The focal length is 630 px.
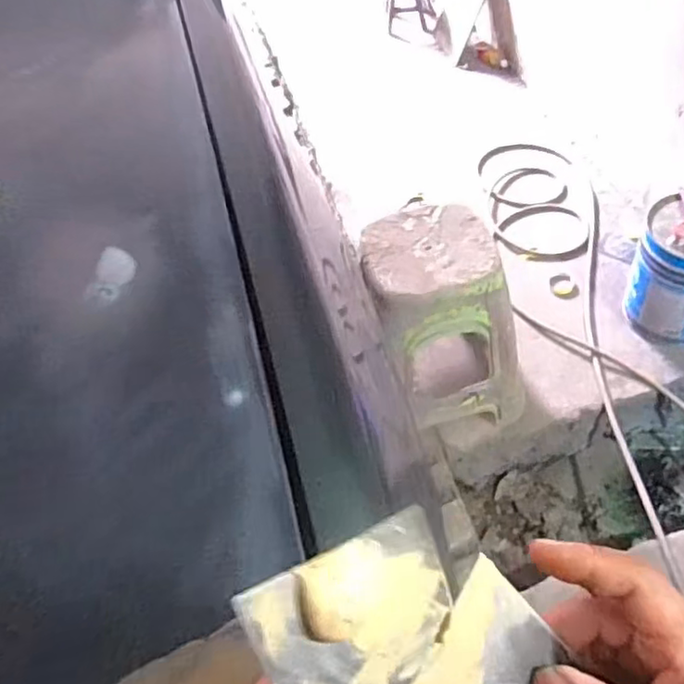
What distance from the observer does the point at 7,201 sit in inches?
25.94

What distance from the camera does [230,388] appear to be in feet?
1.709

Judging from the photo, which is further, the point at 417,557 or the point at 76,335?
the point at 76,335

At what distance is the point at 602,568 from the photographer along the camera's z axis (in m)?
0.258

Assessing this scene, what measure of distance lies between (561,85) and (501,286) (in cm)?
152.7

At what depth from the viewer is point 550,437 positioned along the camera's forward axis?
1.665m

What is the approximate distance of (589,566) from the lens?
0.852ft

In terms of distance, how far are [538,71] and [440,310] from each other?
174.2 cm

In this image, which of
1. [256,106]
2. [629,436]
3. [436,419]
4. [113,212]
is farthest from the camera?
[629,436]

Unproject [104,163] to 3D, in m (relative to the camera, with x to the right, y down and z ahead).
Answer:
(-0.236, -0.184, 0.690)

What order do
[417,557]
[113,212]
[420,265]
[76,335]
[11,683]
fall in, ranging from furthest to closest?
1. [420,265]
2. [113,212]
3. [76,335]
4. [11,683]
5. [417,557]

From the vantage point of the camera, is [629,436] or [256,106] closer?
[256,106]

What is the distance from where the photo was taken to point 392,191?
2450mm

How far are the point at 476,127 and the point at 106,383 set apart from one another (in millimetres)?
2412

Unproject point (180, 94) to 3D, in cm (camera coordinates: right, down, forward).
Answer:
(-18.1, -28.8, 76.3)

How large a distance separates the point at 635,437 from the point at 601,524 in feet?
0.894

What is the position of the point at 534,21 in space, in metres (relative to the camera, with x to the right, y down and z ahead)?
(0.789, -1.312, 2.444)

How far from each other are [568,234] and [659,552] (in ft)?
3.624

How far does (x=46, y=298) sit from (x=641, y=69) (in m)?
2.018

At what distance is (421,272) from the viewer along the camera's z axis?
132.7 centimetres

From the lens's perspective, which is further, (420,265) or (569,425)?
(569,425)

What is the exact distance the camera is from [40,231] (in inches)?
24.68

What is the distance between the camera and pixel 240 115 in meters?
0.834
